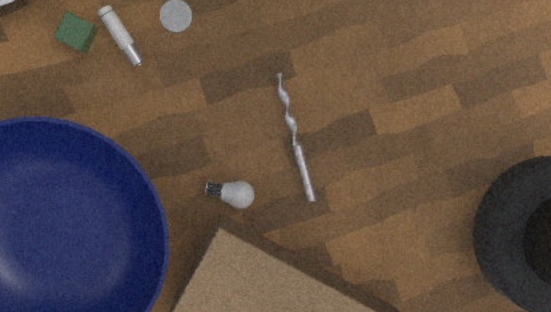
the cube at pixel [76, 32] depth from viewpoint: 443 millimeters
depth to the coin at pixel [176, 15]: 465 millimeters
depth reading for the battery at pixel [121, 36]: 455 millimeters
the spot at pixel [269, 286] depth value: 412 millimeters
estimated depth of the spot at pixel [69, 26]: 443 millimeters
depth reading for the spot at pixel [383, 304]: 466 millimeters
